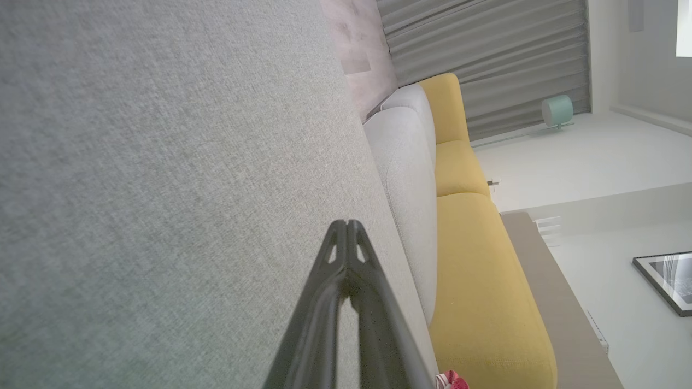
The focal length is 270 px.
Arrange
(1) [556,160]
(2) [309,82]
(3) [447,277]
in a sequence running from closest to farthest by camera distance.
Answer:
(2) [309,82] < (3) [447,277] < (1) [556,160]

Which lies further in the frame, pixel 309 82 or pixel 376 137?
pixel 376 137

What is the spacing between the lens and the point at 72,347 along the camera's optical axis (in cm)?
8.6

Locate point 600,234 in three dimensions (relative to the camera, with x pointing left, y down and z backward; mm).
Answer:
(-1705, 263, -1714)

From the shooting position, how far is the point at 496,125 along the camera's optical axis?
345.1 centimetres

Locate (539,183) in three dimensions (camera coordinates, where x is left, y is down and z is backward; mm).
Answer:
(-1511, -84, -2058)

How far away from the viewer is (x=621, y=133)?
7.817 feet

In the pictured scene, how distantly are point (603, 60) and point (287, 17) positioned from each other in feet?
13.214

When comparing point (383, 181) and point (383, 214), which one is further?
point (383, 181)

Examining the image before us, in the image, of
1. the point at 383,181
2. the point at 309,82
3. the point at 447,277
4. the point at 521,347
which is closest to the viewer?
the point at 309,82

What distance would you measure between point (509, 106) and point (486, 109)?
0.260 metres

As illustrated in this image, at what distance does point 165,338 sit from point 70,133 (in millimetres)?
91

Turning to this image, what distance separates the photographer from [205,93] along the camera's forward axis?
0.498ft

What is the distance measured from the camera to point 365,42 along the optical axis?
2.273 m

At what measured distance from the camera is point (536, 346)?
72.8cm

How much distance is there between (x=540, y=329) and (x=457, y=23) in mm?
3414

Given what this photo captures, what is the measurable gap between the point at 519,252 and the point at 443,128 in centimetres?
163.5

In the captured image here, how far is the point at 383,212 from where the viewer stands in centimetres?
40.9

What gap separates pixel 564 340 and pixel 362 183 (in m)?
1.165

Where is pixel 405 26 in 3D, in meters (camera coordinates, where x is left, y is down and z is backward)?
(-0.722, -2.031, -3.270)

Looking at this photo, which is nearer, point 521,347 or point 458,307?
point 521,347

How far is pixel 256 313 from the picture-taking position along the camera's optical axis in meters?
0.153

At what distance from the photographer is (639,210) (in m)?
1.622
